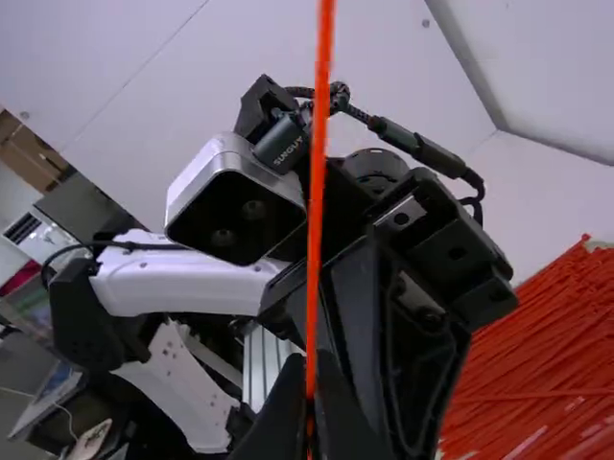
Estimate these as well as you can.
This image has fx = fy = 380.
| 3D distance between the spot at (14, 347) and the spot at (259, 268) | 242 centimetres |
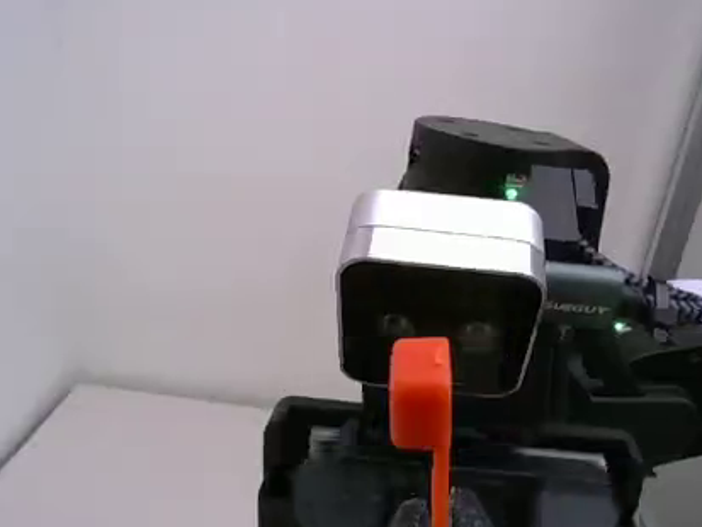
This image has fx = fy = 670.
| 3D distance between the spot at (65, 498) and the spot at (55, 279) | 29 centimetres |
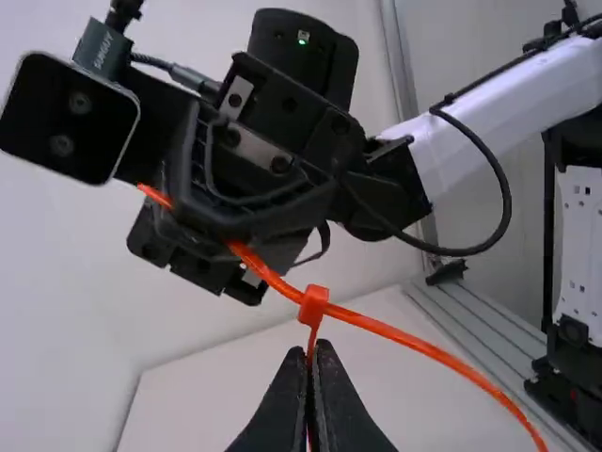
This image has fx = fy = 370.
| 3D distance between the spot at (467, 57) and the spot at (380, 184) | 76 centimetres |
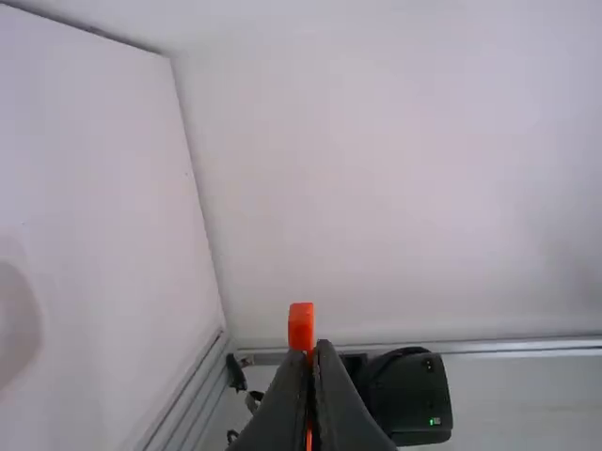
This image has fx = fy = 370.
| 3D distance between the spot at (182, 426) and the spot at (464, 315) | 68 centimetres |
